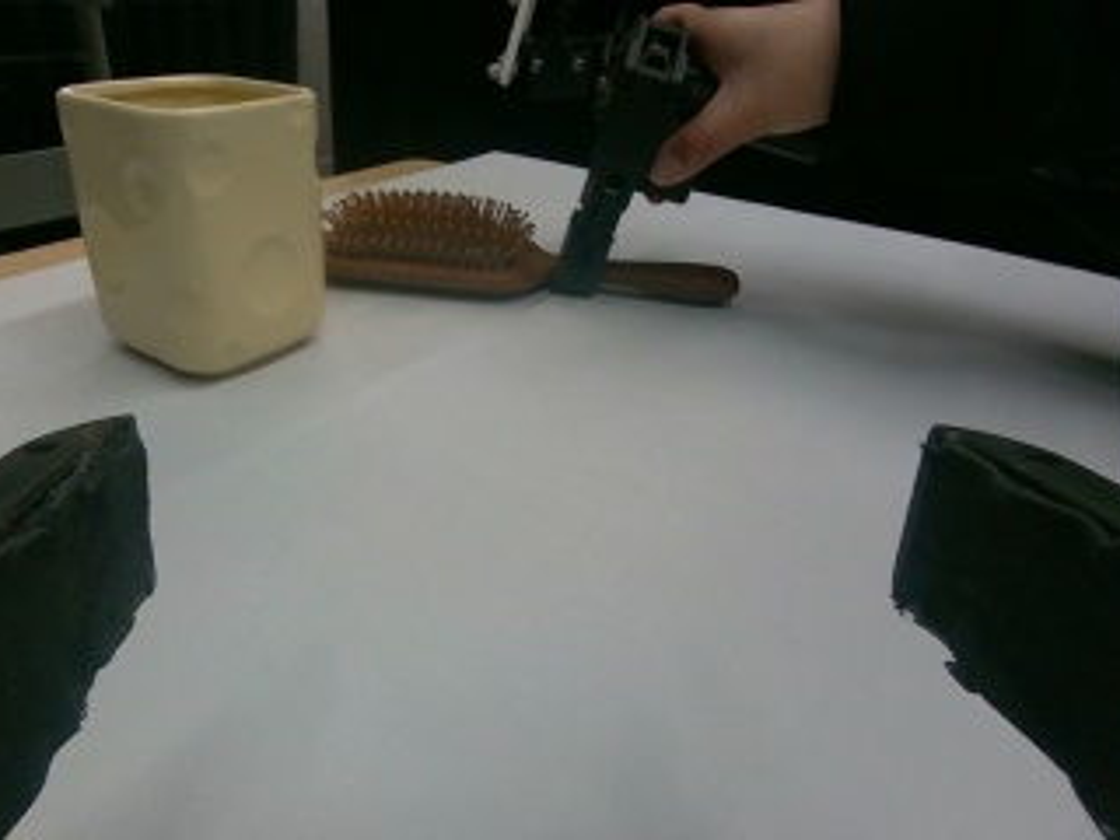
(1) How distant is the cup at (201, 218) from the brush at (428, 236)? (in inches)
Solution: The distance is about 5.9 inches.
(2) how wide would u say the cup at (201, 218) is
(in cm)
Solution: Something like 9.8 centimeters.
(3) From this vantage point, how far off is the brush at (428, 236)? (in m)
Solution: I'd say 0.410 meters.
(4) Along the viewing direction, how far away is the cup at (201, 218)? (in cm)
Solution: The cup at (201, 218) sits about 28.6 centimeters away.
